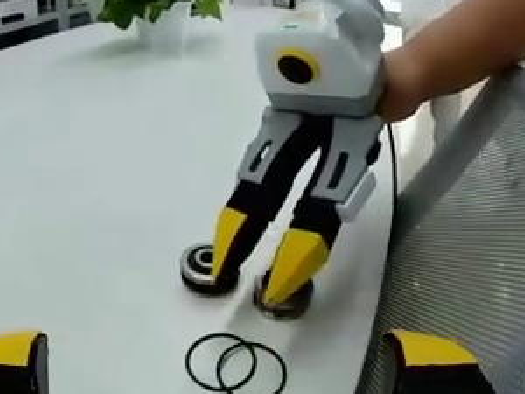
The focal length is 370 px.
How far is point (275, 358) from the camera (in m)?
0.22
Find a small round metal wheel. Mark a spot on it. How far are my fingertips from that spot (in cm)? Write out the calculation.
Where the fingertips would meet: pixel (242, 342), depth: about 11.6 cm
Small round metal wheel: pixel (196, 258), depth: about 26.7 cm
Ahead = object depth - fingertip depth = 26.7 - 11.6 = 15.1 cm
Right of the fingertips: about -2.9 cm
Down from the fingertips: about 0.7 cm
Distance = sqrt(ahead^2 + right^2 + down^2) = sqrt(15.1^2 + (-2.9)^2 + 0.7^2) = 15.4 cm
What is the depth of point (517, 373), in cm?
13.0
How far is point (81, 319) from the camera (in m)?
0.24
